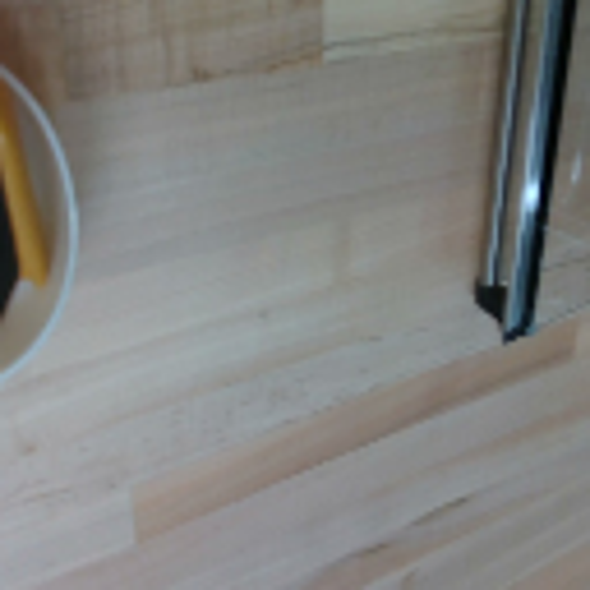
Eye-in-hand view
Along the camera's viewing axis, point (237, 89) is 13.1 inches out.
Along the camera's viewing axis, the tray at (527, 163) is 15.1 inches out.
Along the camera's viewing axis, point (348, 334) is 16.3 inches out.
Along the camera's viewing axis, point (329, 205) is 14.9 inches out.
Along the camera's viewing axis, point (486, 403) is 19.5 inches out.
Along the camera's viewing axis, point (71, 218) is 10.7 inches out.
As for point (168, 223) and point (440, 338), the farther away is point (440, 338).
